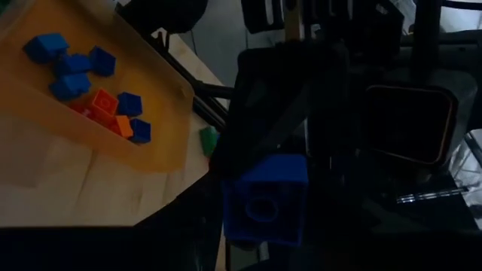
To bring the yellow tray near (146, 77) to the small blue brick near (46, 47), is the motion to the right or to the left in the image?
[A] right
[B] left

B

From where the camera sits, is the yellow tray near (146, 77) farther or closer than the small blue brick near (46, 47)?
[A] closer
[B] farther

B

